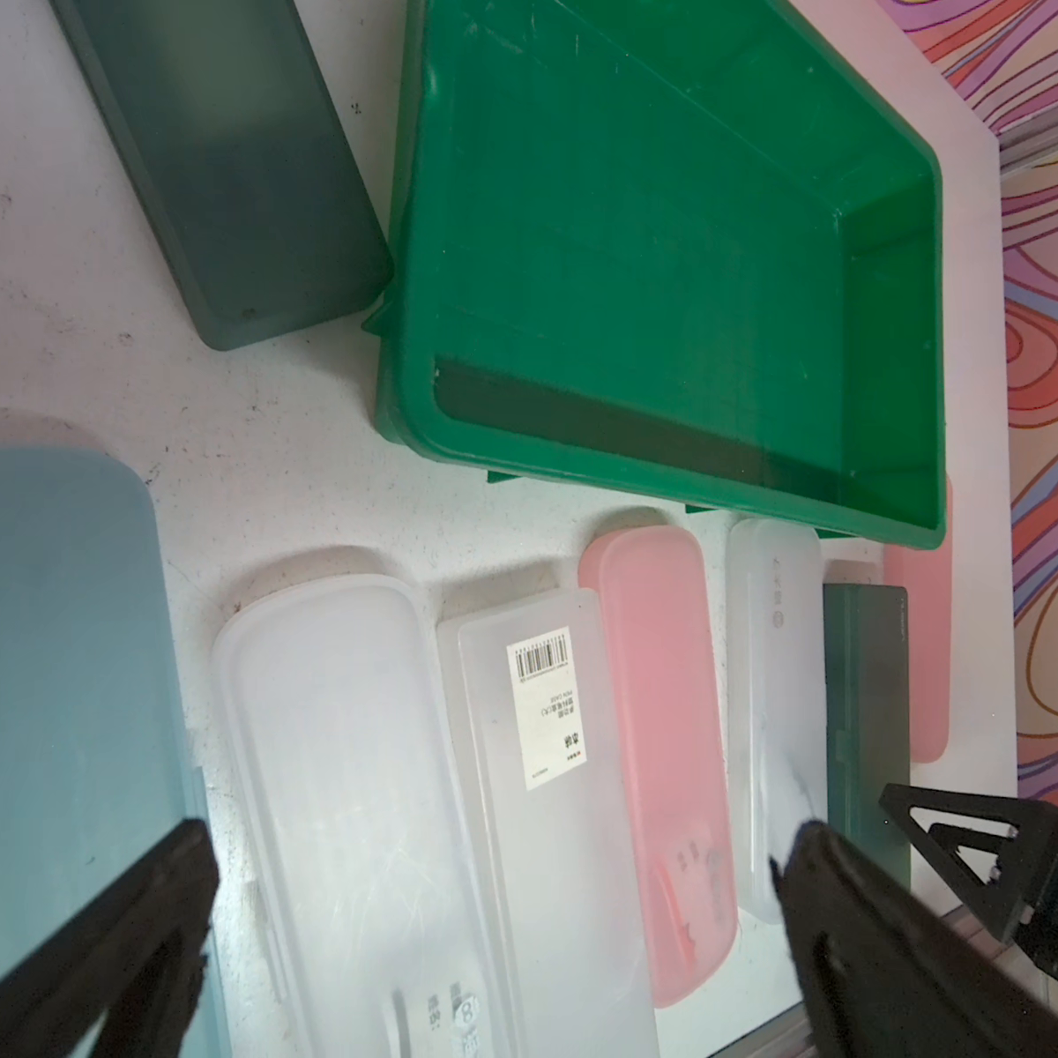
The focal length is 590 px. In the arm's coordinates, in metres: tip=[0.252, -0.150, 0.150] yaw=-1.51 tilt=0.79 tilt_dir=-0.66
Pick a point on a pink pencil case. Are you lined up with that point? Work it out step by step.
Pink pencil case: pixel (644, 567)
Spot straight below the gripper: (291, 711)
Offset right in the picture ≈ 0.167 m
Offset up in the picture ≈ 0.047 m
Picture right, in the arm's axes = (cos(yaw), sin(yaw)) = (cos(-1.51), sin(-1.51)) = (0.061, -0.998)
Picture up, in the arm's axes = (-sin(yaw), cos(yaw)) = (0.998, 0.061)
Move = offset right * picture right + offset up * picture up = 0.167 * (0.061, -0.998) + 0.047 * (0.998, 0.061) = (0.057, -0.164) m
New position = tip + move = (0.252, -0.150) + (0.057, -0.164) = (0.309, -0.314) m
Length of the move = sqrt(0.057^2 + (-0.164)^2) = 0.174 m
Lined up (within 0.02 m)? 0.174 >= 0.02, so no
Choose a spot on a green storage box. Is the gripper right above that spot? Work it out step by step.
Green storage box: pixel (656, 317)
Spot straight below the gripper: (291, 711)
Offset right in the picture ≈ 0.188 m
Offset up in the picture ≈ 0.173 m
Picture right, in the arm's axes = (cos(yaw), sin(yaw)) = (cos(-1.51), sin(-1.51)) = (0.061, -0.998)
Picture up, in the arm's axes = (-sin(yaw), cos(yaw)) = (0.998, 0.061)
Move = offset right * picture right + offset up * picture up = 0.188 * (0.061, -0.998) + 0.173 * (0.998, 0.061) = (0.184, -0.177) m
New position = tip + move = (0.252, -0.150) + (0.184, -0.177) = (0.436, -0.327) m
Length of the move = sqrt(0.184^2 + (-0.177)^2) = 0.255 m
Lined up (within 0.02 m)? 0.255 >= 0.02, so no
